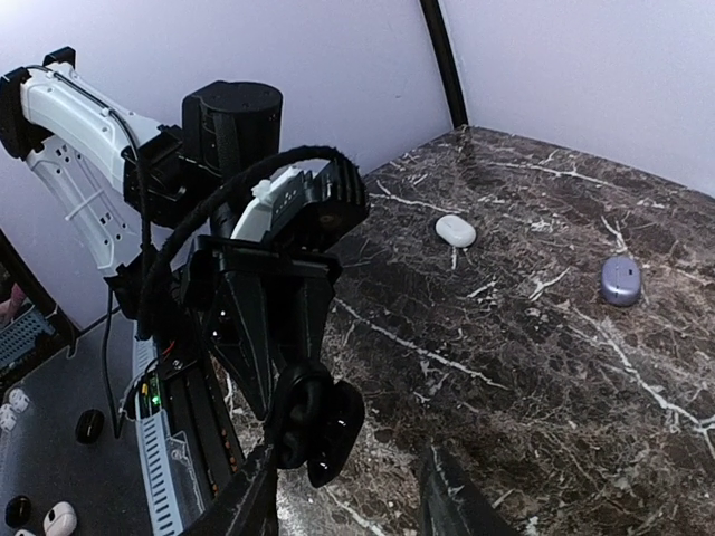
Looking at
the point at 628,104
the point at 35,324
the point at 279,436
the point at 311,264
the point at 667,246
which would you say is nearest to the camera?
the point at 279,436

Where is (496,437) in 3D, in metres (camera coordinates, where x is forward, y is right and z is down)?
(0.285, 0.126, 0.142)

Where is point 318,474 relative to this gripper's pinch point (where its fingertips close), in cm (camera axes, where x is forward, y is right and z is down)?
(8.4, -1.5, 5.4)

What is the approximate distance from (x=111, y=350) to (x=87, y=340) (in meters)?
0.12

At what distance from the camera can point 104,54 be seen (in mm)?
493

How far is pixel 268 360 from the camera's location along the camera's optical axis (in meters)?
0.19

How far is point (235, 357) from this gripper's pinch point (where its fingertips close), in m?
0.14

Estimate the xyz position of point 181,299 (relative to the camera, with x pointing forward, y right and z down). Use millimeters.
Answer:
(231, -107, 20)

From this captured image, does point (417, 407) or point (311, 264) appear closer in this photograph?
point (311, 264)

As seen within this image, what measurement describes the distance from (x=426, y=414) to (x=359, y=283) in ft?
0.72

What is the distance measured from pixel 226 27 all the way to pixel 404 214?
1.538 feet

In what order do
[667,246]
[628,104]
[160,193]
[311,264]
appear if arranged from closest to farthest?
[311,264], [160,193], [667,246], [628,104]

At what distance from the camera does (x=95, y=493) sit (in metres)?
0.34

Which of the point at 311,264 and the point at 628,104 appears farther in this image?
the point at 628,104

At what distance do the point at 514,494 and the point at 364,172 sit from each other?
0.72 m

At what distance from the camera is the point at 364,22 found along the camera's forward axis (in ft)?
2.26

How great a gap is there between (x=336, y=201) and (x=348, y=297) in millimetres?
329

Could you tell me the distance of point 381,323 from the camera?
43.7 cm

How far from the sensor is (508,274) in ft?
1.40

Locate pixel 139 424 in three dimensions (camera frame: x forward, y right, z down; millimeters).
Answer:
(415, -267, 200)

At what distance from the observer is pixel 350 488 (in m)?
0.29

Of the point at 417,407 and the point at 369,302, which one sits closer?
the point at 417,407

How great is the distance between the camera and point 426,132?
0.87m

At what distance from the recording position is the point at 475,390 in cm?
32.8

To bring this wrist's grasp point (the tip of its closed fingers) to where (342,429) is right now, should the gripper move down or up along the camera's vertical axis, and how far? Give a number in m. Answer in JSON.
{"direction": "down", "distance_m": 0.023}

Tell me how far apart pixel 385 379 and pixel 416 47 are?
73.9cm

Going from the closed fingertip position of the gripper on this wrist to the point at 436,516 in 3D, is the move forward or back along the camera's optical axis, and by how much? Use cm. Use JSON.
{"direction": "back", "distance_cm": 1.7}
